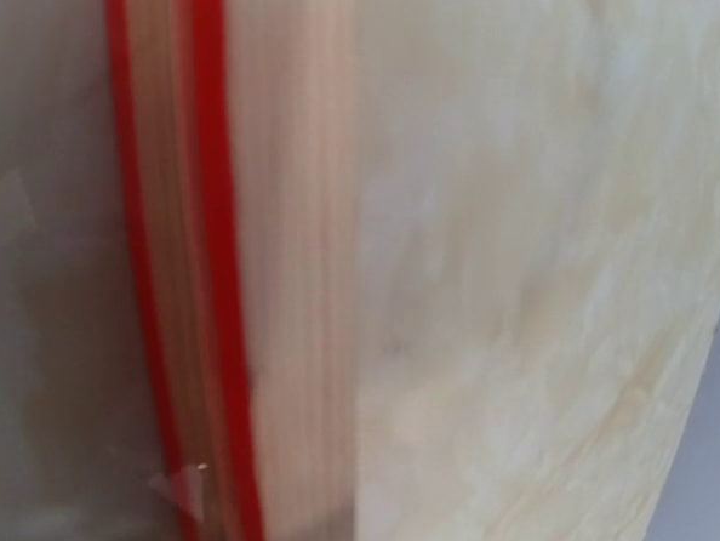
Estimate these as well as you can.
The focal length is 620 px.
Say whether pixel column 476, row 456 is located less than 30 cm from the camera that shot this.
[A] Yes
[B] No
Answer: A
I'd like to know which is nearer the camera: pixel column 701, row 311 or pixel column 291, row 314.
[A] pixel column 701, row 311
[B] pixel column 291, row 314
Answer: B
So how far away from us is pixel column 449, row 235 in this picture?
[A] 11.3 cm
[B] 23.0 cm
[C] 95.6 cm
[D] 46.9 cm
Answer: A
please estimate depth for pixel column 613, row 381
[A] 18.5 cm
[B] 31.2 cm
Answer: A
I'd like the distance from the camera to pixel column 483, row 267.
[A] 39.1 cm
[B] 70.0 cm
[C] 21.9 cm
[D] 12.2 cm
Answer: D
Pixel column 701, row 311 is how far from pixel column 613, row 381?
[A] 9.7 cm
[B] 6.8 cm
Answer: B
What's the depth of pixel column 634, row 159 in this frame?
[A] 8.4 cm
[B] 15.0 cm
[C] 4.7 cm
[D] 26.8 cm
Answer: B
